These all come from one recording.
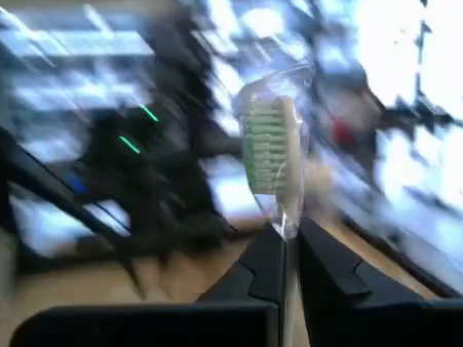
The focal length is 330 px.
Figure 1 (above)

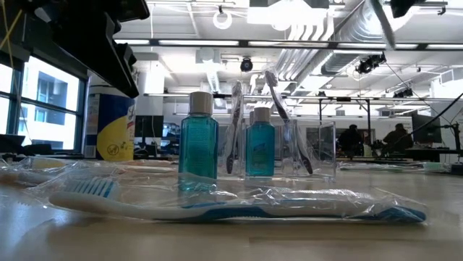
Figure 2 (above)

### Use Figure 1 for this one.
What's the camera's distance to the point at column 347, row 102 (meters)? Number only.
3.15

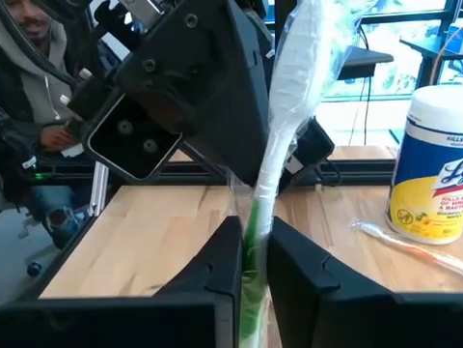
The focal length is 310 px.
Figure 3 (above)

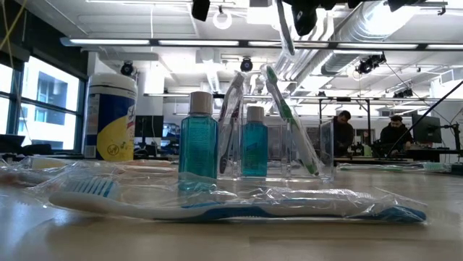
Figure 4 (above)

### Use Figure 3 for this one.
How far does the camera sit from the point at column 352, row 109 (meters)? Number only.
3.52

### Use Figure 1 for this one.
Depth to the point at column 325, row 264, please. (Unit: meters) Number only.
0.07

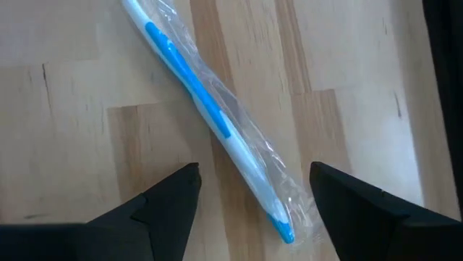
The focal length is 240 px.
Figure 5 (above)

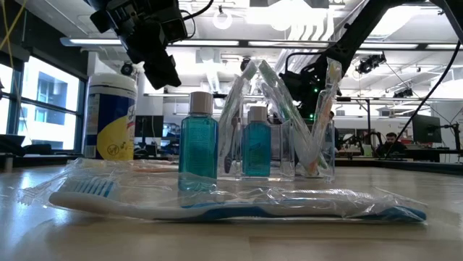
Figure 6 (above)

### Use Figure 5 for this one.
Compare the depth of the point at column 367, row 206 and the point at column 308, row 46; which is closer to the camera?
point at column 367, row 206

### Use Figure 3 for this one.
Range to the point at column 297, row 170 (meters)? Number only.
0.20

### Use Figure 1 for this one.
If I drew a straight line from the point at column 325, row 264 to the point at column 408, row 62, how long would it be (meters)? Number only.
4.28

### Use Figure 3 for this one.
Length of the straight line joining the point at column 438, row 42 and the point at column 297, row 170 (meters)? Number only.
2.56

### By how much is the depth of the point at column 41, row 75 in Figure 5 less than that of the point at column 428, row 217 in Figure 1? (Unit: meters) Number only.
2.81

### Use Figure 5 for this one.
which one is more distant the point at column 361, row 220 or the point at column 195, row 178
point at column 195, row 178

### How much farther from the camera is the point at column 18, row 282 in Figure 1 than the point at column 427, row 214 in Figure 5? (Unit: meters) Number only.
0.61

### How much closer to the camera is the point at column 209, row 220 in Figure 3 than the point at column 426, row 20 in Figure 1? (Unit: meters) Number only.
2.98

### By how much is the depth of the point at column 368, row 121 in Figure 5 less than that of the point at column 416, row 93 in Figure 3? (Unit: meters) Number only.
0.31

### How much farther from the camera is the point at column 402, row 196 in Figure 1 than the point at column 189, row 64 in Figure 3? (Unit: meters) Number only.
3.30

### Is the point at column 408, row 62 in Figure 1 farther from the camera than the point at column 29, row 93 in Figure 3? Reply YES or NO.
YES

